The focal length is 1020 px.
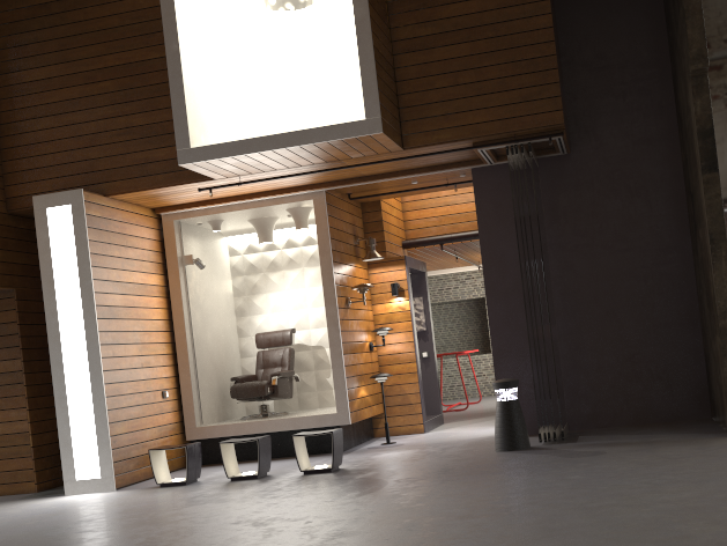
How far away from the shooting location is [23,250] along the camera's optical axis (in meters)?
11.5

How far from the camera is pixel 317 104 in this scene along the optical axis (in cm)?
1136

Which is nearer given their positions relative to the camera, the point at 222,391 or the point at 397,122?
the point at 397,122

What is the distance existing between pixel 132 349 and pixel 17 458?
173 centimetres

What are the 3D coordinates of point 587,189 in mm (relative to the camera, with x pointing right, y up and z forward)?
(2452, 914, 11207)

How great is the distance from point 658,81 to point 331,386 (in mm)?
5548

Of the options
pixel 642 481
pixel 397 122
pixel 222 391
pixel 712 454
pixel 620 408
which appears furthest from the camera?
pixel 222 391

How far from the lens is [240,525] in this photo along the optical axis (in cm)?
698

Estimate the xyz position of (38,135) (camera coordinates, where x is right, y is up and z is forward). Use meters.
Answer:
(-3.49, 1.46, 11.28)

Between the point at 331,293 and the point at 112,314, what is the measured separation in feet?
7.99

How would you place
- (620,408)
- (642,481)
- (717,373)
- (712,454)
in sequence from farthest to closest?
(620,408)
(717,373)
(712,454)
(642,481)

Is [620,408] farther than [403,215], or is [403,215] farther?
[403,215]

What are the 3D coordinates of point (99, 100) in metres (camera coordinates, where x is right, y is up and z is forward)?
(-2.79, 1.82, 11.12)

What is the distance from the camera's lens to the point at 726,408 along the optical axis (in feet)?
29.6

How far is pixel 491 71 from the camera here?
33.2 feet

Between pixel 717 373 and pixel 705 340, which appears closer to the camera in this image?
pixel 717 373

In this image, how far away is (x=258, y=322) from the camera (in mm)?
13655

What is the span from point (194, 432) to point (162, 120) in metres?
3.62

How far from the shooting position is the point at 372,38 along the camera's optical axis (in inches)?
375

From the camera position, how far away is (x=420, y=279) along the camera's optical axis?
47.7 feet

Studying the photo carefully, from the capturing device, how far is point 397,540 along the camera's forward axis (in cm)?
572

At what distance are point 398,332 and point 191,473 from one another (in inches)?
158

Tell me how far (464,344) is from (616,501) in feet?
51.4
